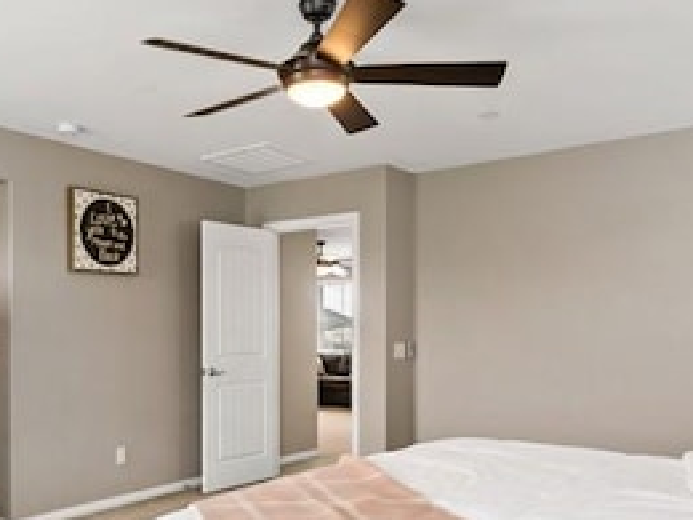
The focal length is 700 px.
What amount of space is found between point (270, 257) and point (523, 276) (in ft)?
6.35

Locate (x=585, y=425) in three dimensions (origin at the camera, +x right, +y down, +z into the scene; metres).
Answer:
(1.50, 1.09, 4.74)

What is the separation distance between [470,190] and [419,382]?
146 centimetres

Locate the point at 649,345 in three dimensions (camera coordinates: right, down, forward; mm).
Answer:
(1808, 553, 4609)

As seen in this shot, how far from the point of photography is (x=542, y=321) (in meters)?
4.95

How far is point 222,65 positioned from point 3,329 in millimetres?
2146

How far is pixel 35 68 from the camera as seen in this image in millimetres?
3148

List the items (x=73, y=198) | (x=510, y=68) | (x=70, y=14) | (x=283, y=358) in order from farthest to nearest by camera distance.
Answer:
(x=283, y=358), (x=73, y=198), (x=510, y=68), (x=70, y=14)

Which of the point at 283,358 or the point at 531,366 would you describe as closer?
the point at 531,366

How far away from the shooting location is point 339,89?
2539mm

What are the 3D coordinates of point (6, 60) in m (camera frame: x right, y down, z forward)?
(-1.54, -0.89, 3.04)

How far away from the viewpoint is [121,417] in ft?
15.2

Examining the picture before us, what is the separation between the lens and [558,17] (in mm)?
2961

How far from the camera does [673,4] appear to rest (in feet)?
9.53

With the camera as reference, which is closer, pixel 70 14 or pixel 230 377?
pixel 70 14

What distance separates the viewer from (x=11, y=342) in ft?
13.0

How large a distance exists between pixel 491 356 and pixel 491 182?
4.01ft

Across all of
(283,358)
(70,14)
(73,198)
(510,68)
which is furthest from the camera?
(283,358)

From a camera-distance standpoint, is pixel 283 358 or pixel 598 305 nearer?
pixel 598 305

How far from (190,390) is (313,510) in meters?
3.57

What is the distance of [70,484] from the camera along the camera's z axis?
4221 mm

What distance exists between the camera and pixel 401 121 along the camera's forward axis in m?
4.25

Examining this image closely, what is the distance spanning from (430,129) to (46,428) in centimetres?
300
